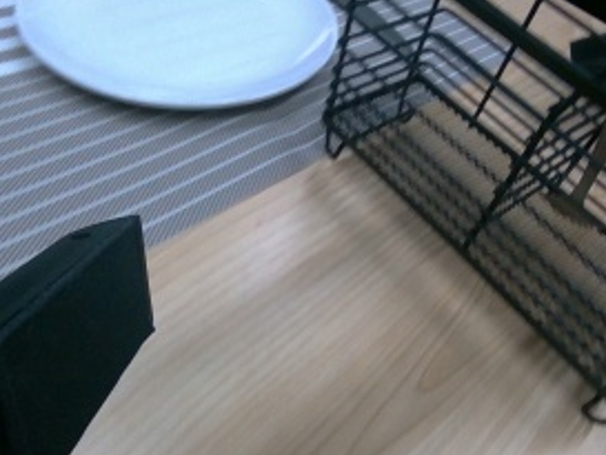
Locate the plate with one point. (176, 25)
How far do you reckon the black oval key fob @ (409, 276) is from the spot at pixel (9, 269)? This image doesn't seem to have a black oval key fob in it.
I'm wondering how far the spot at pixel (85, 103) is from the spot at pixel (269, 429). 0.208 m
